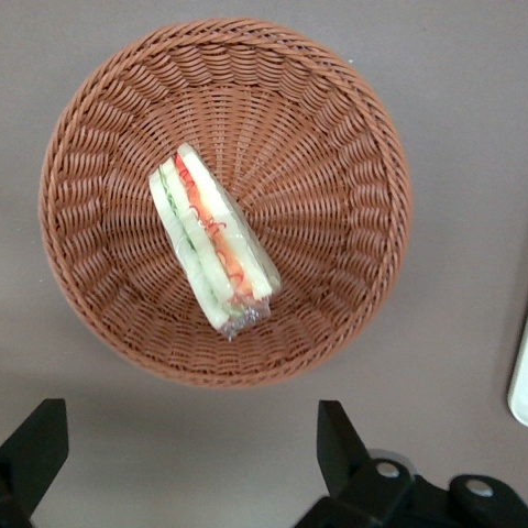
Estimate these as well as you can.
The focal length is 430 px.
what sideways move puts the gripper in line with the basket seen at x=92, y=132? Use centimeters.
left by 9.3 cm

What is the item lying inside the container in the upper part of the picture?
A wrapped sandwich

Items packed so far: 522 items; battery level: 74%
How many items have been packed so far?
522 items

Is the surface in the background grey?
Yes, the background surface is grey.

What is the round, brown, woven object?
It is a wicker basket.

